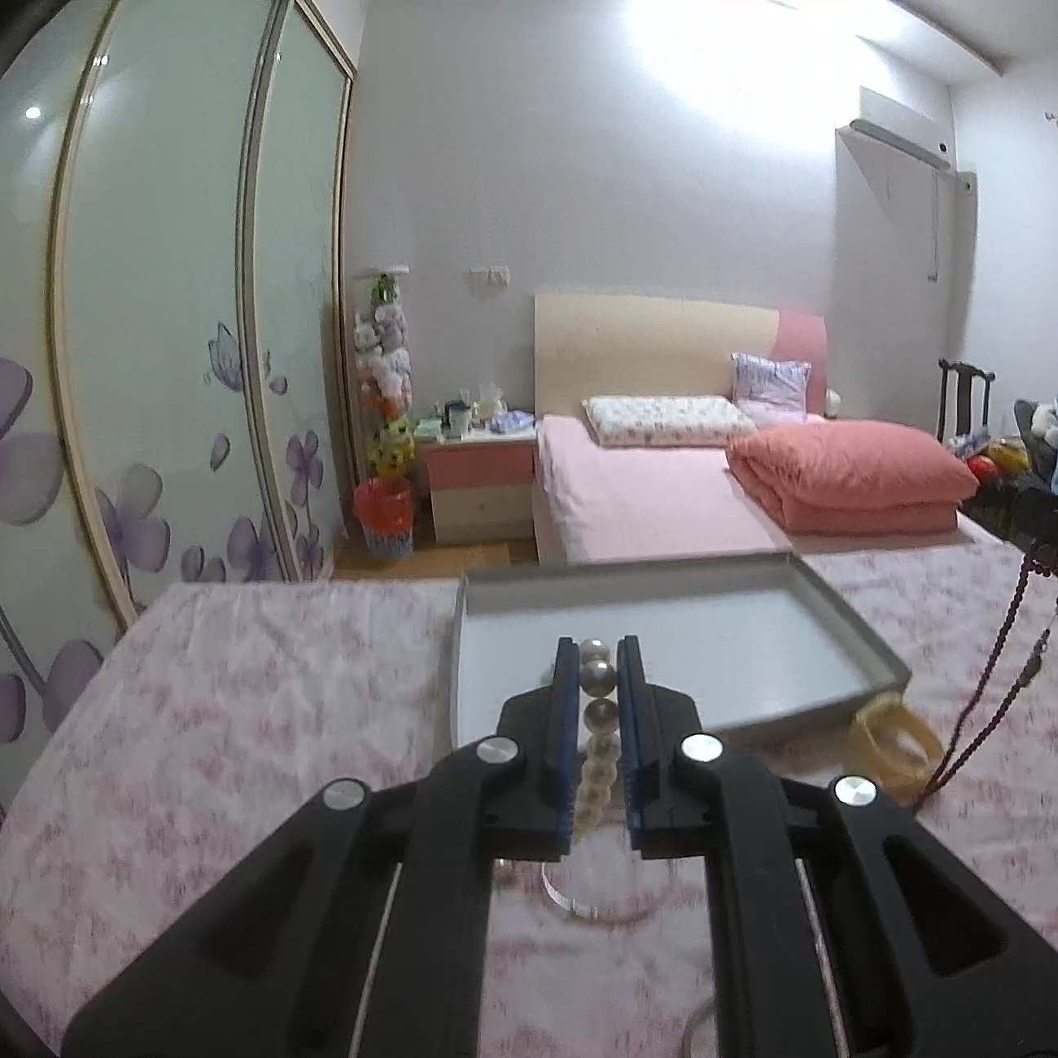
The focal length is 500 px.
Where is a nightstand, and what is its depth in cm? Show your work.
Pixel: (479, 479)
Edge pixels: (477, 430), (482, 542)
Apparent span = √((482 - 477)² + (542 - 430)²) = 112 px
Actual span ≈ 47.2 cm
Depth = focal length × actual span / apparent span = 500 × 47.2 / 112 = 210.7 cm
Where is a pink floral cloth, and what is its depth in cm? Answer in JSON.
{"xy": [231, 703], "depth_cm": 29.3}
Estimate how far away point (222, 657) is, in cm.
33.7
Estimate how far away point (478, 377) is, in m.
2.141
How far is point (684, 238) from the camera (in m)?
2.024
